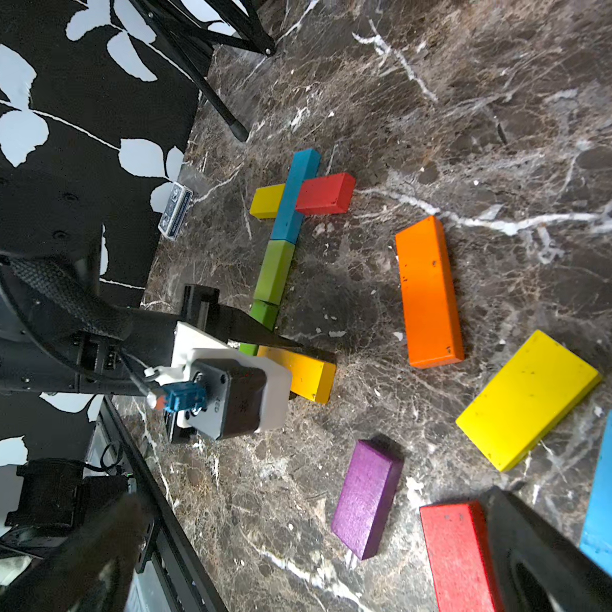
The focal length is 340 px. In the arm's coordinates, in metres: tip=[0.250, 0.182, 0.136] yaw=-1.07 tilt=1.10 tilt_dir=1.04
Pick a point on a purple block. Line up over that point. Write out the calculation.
Purple block: at (366, 498)
Where the gripper would land: (486, 494)
Offset right in the picture ≈ -0.066 m
Offset up in the picture ≈ -0.004 m
Picture right, in the arm's axes = (cos(yaw), sin(yaw)) = (cos(-1.07), sin(-1.07)) = (0.480, -0.877)
Picture up, in the arm's axes = (-sin(yaw), cos(yaw)) = (0.877, 0.480)
Move = offset right × picture right + offset up × picture up = -0.066 × (0.480, -0.877) + (-0.004) × (0.877, 0.480) = (-0.035, 0.056) m
New position = tip + move = (0.250, 0.182) + (-0.035, 0.056) = (0.215, 0.238) m
Distance to move = √((-0.035)² + 0.056²) = 0.066 m
Lined up before moving (within 0.02 m)? 0.066 ≥ 0.02, so no
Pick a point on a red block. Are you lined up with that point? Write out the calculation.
Red block: at (455, 556)
Where the gripper would land: (486, 494)
Offset right in the picture ≈ -0.014 m
Offset up in the picture ≈ -0.025 m
Picture right, in the arm's axes = (cos(yaw), sin(yaw)) = (cos(-1.07), sin(-1.07)) = (0.480, -0.877)
Picture up, in the arm's axes = (-sin(yaw), cos(yaw)) = (0.877, 0.480)
Move = offset right × picture right + offset up × picture up = -0.014 × (0.480, -0.877) + (-0.025) × (0.877, 0.480) = (-0.029, 0.000) m
New position = tip + move = (0.250, 0.182) + (-0.029, 0.000) = (0.221, 0.182) m
Distance to move = √((-0.029)² + 0.000²) = 0.029 m
Lined up (within 0.02 m)? 0.029 ≥ 0.02, so no
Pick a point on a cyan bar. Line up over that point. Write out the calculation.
Cyan bar: at (292, 191)
Where the gripper would land: (486, 494)
Offset right in the picture ≈ -0.134 m
Offset up in the picture ≈ 0.256 m
Picture right, in the arm's axes = (cos(yaw), sin(yaw)) = (cos(-1.07), sin(-1.07)) = (0.480, -0.877)
Picture up, in the arm's axes = (-sin(yaw), cos(yaw)) = (0.877, 0.480)
Move = offset right × picture right + offset up × picture up = -0.134 × (0.480, -0.877) + 0.256 × (0.877, 0.480) = (0.160, 0.240) m
New position = tip + move = (0.250, 0.182) + (0.160, 0.240) = (0.410, 0.422) m
Distance to move = √(0.160² + 0.240²) = 0.288 m
Lined up before moving (within 0.02 m)? 0.288 ≥ 0.02, so no
